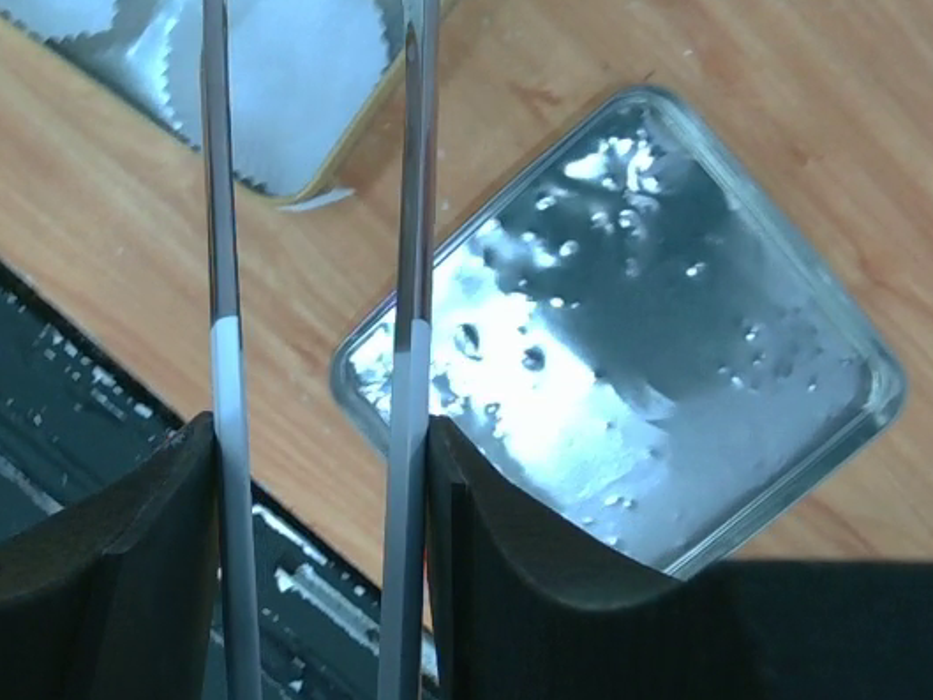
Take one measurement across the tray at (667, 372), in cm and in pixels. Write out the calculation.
Real size ≈ 18.8 cm
Edges: (502, 191), (780, 513)
Apparent size = √((780 - 502)² + (513 - 191)²) = 425 px
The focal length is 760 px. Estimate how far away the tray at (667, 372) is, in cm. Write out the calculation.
Depth = focal length · real size / apparent size = 760 · 18.8 / 425 = 33.6 cm
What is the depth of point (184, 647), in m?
0.096
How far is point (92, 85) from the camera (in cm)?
31.3
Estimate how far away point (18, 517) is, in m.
0.344
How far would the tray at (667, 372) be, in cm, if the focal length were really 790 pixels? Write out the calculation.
Depth = focal length · real size / apparent size = 790 · 18.8 / 425 = 34.9 cm
